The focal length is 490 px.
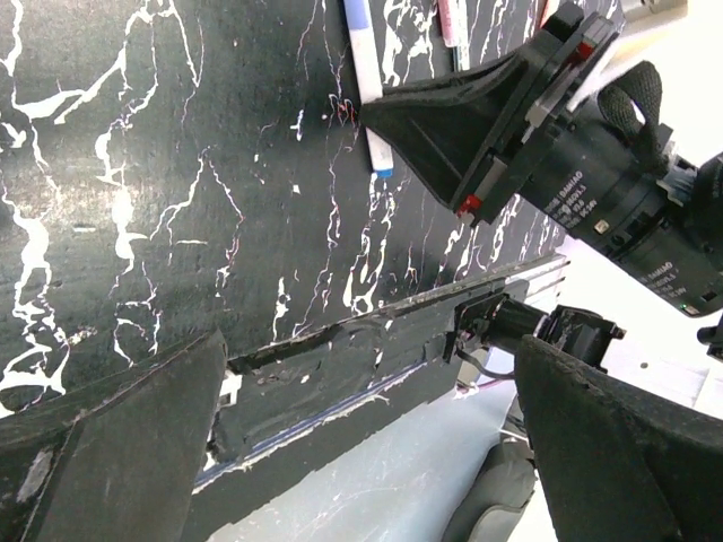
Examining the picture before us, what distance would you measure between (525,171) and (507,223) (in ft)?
1.114

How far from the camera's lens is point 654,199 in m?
0.208

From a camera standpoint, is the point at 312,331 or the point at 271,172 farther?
the point at 312,331

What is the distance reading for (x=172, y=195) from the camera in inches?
8.51

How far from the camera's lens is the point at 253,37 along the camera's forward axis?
0.221 metres

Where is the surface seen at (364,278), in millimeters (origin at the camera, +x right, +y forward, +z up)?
(2, 355, -5)

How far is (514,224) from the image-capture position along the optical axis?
562mm

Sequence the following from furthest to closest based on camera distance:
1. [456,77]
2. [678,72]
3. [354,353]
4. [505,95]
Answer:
[678,72] → [354,353] → [456,77] → [505,95]

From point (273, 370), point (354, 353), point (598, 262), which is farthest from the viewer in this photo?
point (598, 262)

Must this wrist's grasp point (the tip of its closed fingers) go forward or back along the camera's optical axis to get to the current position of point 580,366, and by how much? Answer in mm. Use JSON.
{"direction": "back", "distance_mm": 41}

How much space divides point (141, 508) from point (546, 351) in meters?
0.096

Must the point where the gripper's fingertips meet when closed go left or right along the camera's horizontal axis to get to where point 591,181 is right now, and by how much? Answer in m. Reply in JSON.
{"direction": "right", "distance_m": 0.101}

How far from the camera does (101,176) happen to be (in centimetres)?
19.0

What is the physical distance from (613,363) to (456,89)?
37.1 cm

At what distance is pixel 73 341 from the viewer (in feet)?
0.666

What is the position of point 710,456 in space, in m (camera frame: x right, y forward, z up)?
(0.044, 0.059, -0.023)

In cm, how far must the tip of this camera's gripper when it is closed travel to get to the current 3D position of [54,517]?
9.2

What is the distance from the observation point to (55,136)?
17.3 centimetres

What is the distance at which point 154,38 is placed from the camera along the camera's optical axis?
0.188 m

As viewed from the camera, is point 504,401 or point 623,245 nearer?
point 623,245

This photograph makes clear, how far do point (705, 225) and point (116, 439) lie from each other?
0.207 m

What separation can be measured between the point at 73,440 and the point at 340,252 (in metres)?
0.253

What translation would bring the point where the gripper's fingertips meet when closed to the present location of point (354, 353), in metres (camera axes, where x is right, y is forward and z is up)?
(-0.007, 0.236, -0.045)

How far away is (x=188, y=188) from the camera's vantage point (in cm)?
22.1

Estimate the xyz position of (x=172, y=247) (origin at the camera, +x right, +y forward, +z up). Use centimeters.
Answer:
(-8.6, 22.5, 1.1)

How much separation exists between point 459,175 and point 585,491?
7.53 inches

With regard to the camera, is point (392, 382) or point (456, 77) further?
point (392, 382)
